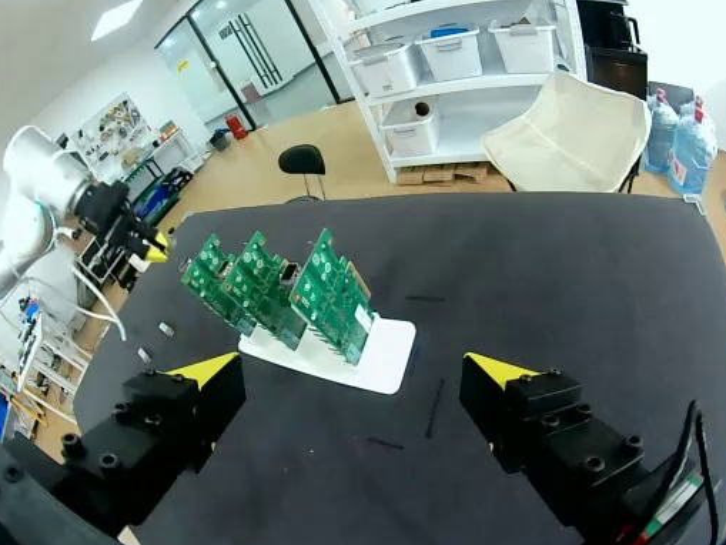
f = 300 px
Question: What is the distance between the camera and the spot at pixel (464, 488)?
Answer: 18.9 cm

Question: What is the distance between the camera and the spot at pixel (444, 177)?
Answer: 157.2 cm

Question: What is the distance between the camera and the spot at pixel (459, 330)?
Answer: 28.6 cm

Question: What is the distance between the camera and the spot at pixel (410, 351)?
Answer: 29.3 cm

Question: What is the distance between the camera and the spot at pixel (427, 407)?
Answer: 25.0 cm

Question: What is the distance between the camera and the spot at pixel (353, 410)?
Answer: 27.4 cm

